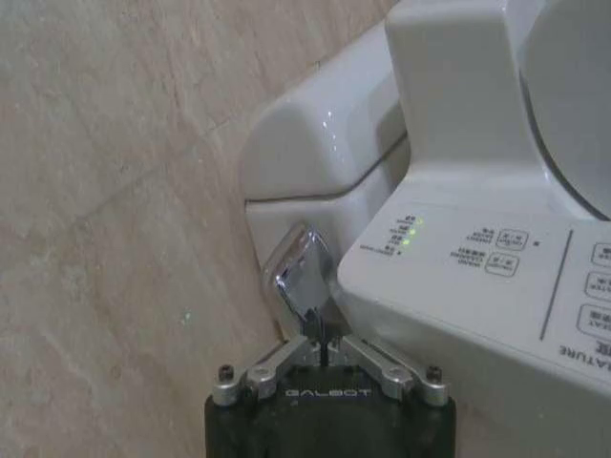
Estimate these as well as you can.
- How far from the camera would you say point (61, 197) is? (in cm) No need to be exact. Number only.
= 26
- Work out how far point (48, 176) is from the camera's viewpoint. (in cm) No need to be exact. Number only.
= 26
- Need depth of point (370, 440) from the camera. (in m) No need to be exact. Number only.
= 0.11
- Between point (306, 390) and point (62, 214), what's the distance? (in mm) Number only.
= 254
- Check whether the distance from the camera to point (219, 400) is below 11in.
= Yes
